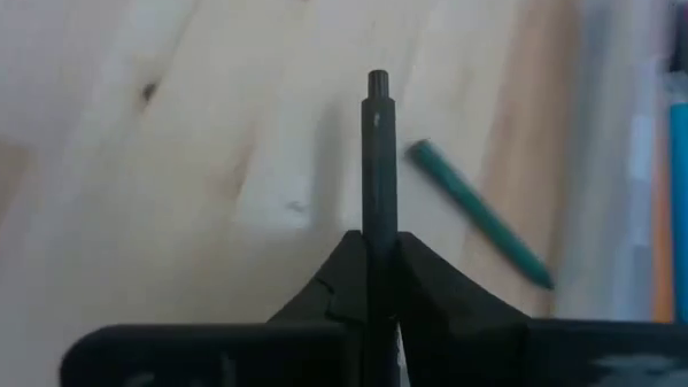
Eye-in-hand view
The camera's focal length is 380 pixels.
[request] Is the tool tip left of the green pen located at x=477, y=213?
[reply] yes
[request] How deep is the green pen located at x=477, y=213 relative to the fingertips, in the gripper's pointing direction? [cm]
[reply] 3.2
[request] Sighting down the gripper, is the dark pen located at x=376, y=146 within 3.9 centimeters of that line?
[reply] yes
